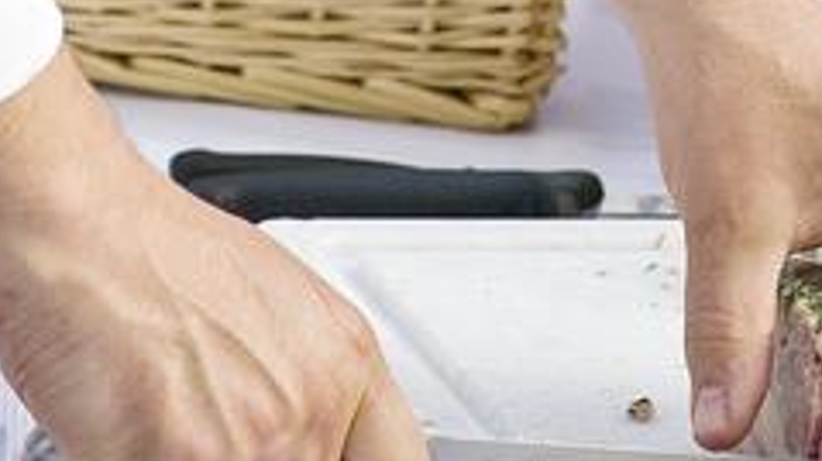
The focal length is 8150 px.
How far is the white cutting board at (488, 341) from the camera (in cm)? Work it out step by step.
Opposite edges: (272, 234), (677, 229)
Actual size ≈ 16.4 cm
Apparent size = √((677 − 272)² + (234 − 229)²) = 405 px
Depth = focal length × actual size ÷ apparent size = 8150 × 16.4 ÷ 405 = 330.0 cm
